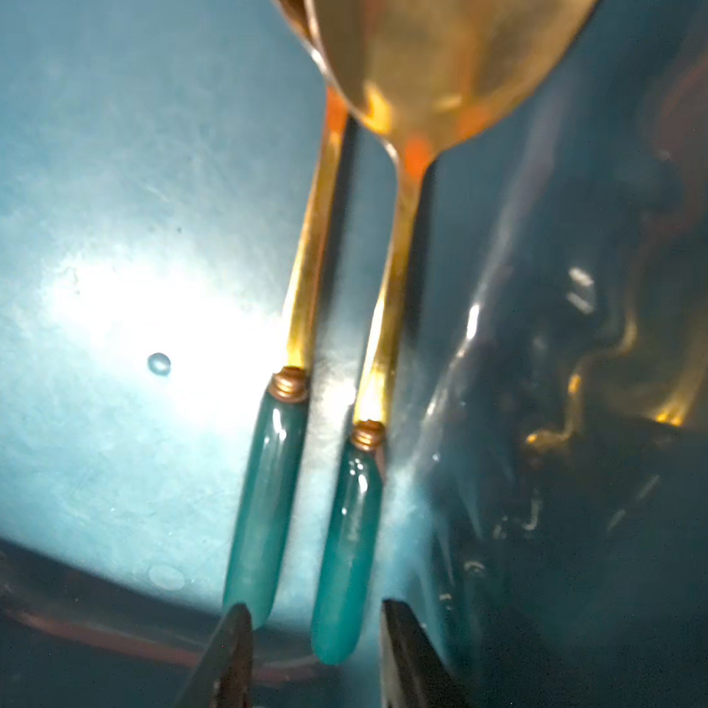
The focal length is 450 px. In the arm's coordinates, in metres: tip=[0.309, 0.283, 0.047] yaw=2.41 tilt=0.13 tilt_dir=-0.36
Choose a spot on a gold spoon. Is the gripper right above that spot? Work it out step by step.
Gold spoon: at (263, 520)
Going straight down, the gripper lands at: (328, 540)
Offset right in the picture ≈ -0.017 m
Offset up in the picture ≈ 0.004 m
Picture right, in the arm's axes = (cos(yaw), sin(yaw)) = (cos(2.41), sin(2.41)) = (-0.744, 0.668)
Picture up, in the arm's axes = (-sin(yaw), cos(yaw)) = (-0.668, -0.744)
Move = offset right · picture right + offset up · picture up = -0.017 · (-0.744, 0.668) + 0.004 · (-0.668, -0.744) = (0.010, -0.014) m
Goal = tip + move = (0.309, 0.283) + (0.010, -0.014) = (0.319, 0.269) m
Distance to move = √(0.010² + (-0.014)²) = 0.017 m
Lined up (within 0.02 m)? 0.017 < 0.02, so yes
